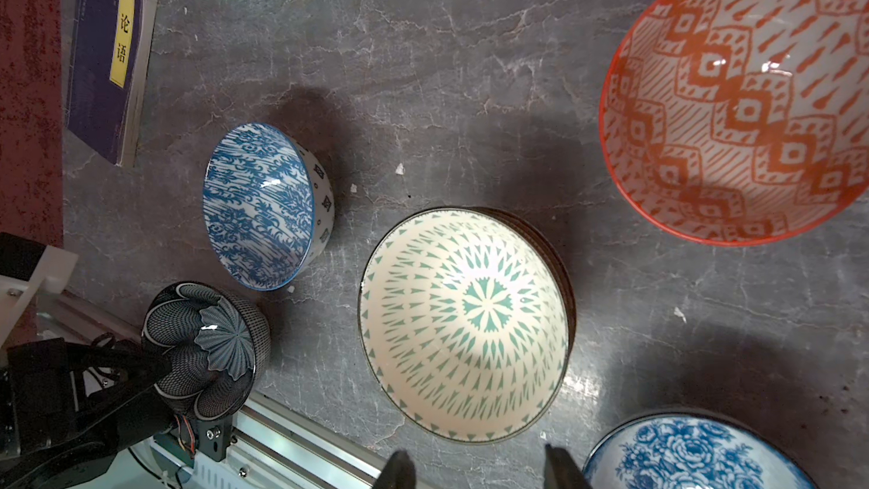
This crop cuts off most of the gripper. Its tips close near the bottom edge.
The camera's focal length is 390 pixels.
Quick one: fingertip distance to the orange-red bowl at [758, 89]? Looks like 228 millimetres.
